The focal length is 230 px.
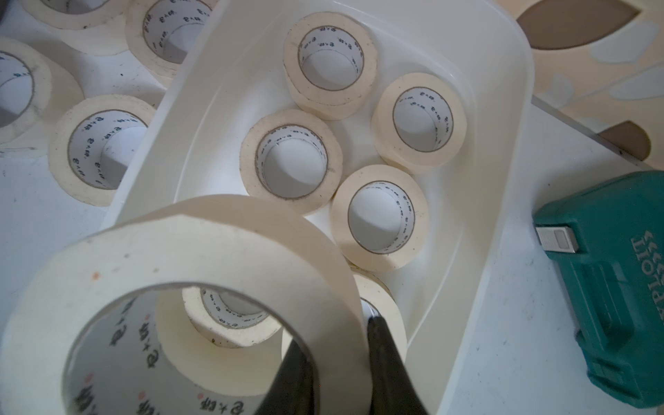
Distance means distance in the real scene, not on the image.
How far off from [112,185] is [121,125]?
0.224 ft

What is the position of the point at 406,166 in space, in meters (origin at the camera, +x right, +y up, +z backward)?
(0.090, 0.044, -0.294)

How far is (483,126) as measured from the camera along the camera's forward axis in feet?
1.002

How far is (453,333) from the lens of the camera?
22.8 cm

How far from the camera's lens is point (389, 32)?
0.328m

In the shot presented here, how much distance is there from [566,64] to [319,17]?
0.330 meters

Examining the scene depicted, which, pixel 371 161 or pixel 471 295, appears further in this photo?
pixel 371 161

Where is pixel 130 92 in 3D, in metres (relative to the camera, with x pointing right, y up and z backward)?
(-0.250, 0.127, -0.283)

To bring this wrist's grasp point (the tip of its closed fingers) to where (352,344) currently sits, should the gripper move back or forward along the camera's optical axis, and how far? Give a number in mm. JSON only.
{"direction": "back", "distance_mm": 26}

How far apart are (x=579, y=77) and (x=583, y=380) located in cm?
39.3

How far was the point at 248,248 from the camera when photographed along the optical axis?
0.064 metres

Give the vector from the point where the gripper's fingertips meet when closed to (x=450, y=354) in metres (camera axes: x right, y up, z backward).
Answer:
(0.109, -0.083, -0.125)

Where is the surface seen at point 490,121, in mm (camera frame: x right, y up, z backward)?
(199, 98, -297)

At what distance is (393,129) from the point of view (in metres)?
0.289

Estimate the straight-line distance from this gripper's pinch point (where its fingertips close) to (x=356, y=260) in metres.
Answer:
0.171

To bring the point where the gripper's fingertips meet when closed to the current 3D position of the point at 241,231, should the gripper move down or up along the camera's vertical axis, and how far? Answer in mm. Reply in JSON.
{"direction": "up", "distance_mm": 44}

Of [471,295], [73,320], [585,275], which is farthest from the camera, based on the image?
[585,275]

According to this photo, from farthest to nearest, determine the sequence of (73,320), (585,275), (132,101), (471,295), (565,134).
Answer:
1. (565,134)
2. (585,275)
3. (132,101)
4. (471,295)
5. (73,320)

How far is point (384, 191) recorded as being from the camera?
0.312 metres

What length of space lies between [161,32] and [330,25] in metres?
0.204

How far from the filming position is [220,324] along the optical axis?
236mm

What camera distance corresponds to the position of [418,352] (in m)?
0.260

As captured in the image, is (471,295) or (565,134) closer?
(471,295)

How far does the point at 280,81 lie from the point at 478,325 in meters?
0.405

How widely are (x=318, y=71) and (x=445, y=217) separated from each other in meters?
0.253

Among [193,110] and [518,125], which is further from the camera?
[518,125]

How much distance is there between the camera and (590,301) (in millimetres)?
299
